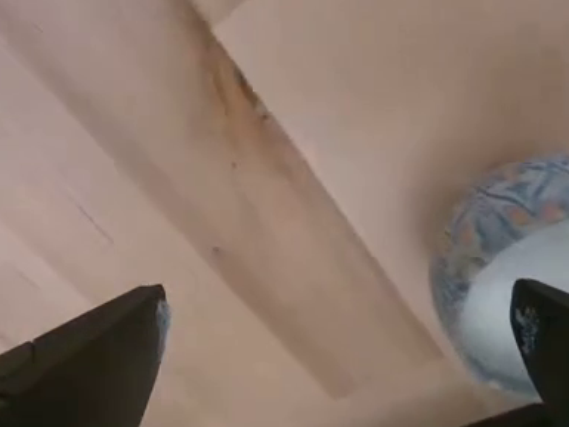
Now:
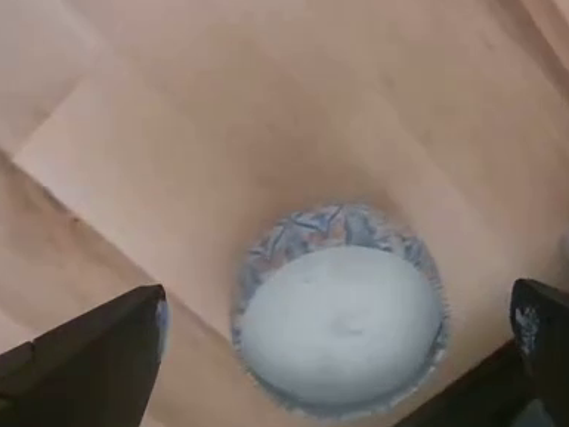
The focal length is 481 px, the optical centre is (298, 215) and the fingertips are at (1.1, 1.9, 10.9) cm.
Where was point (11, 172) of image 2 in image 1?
[207, 46]
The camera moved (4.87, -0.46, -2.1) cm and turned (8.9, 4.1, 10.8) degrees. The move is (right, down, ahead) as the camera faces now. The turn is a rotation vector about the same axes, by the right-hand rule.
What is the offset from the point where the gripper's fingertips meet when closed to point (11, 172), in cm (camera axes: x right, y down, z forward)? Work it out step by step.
Same point in image 1: (207, 46)
Lens distortion: small
Without the rotation = (207, 46) rotated by (-8.9, -4.1, -10.8) degrees = (152, 146)
Shift in x = 152 − 11 = 141 px
Pixels from centre = 152 − 298 = -146 px
Depth = (focal length × move right − pixels from centre × move ahead) ÷ shift = (481 × 4.87 − (-146) × (-2.1)) ÷ 141 = (2342.47 − 306.6) ÷ 141 = 2035.87 ÷ 141 = 14.4 cm
Right of the camera = (x − centre x) × depth ÷ focal length = (11 − 298) × 14.4 ÷ 481 = -8.6 cm
Down from the camera = (y − centre y) × depth ÷ focal length = (172 − 215) × 14.4 ÷ 481 = -1.3 cm
From the fingertips = (right, down, depth) − fingertips = (-8.6, -1.3, 14.4) − (1.1, 1.9, 10.9) = (-9.7, -3.2, 3.5) cm
Is that point where the fingertips would close? no
